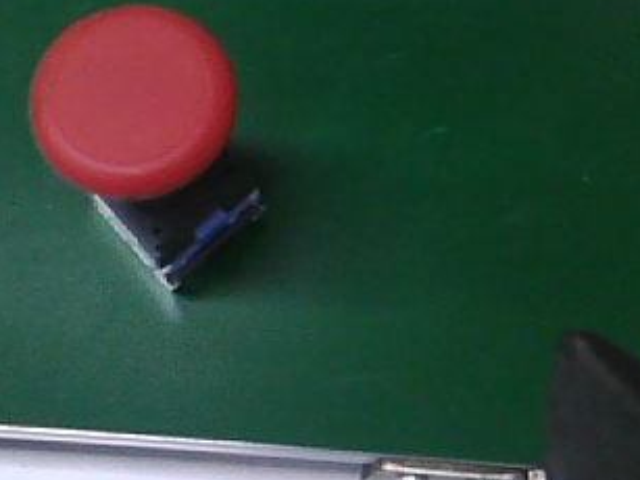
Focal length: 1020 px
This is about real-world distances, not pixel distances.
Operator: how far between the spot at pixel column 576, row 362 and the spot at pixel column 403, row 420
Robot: 135 mm
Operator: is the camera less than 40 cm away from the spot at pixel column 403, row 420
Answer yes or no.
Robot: yes
